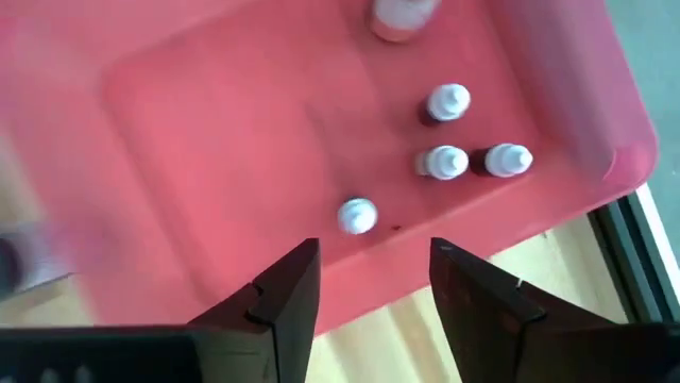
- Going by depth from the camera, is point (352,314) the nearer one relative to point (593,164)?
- yes
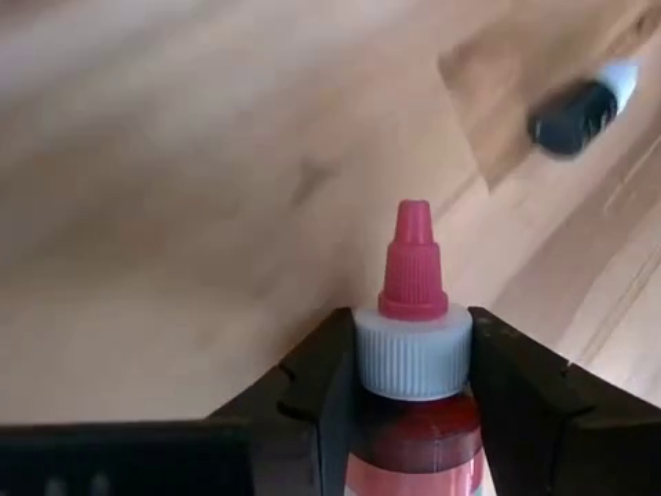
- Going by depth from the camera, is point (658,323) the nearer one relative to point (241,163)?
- no
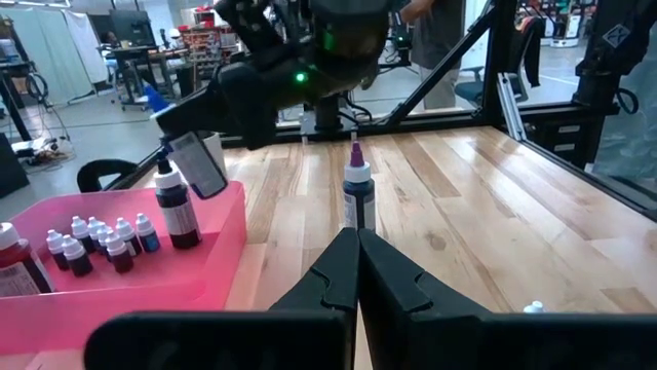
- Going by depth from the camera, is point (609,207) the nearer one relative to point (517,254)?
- no
